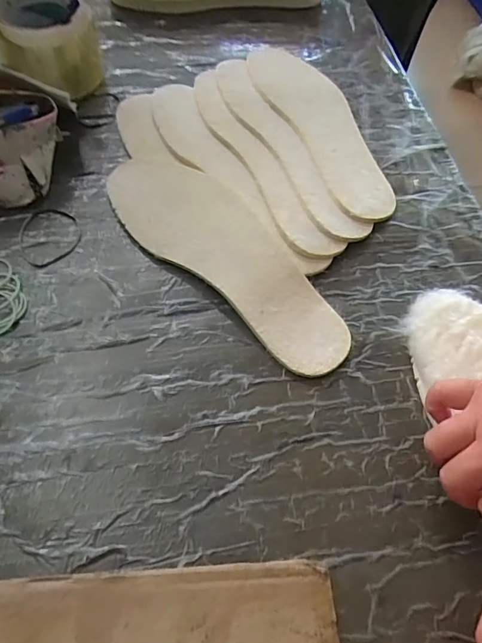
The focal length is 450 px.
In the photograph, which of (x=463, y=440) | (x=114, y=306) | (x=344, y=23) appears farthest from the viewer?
(x=344, y=23)

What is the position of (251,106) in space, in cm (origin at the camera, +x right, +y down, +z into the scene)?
(1.1, -22.6, 47.7)

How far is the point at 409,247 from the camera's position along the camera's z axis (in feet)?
1.392

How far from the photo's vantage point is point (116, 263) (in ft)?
1.319

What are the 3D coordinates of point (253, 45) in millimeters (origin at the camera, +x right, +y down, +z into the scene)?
(15, -335, 552)

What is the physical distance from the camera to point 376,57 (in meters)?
0.565

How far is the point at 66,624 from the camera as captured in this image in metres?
0.258

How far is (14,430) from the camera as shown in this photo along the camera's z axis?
329 mm

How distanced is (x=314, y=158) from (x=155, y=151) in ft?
0.523

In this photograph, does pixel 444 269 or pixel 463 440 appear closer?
pixel 463 440

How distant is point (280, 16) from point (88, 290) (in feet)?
1.474

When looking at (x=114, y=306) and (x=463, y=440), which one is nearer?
(x=463, y=440)

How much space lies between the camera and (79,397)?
1.121ft

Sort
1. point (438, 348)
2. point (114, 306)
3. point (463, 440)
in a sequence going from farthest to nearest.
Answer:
point (114, 306), point (438, 348), point (463, 440)

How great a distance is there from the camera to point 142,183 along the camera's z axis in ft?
1.423

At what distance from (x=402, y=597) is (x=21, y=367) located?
311 mm

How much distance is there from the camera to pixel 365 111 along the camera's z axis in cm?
51.2

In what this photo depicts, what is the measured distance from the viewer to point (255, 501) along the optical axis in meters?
0.313

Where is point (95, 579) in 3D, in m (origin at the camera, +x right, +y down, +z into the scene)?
(-0.087, 0.154, 0.271)

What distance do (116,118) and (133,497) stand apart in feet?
1.245

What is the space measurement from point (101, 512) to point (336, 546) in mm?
159

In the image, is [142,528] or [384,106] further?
[384,106]

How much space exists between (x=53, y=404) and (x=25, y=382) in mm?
29
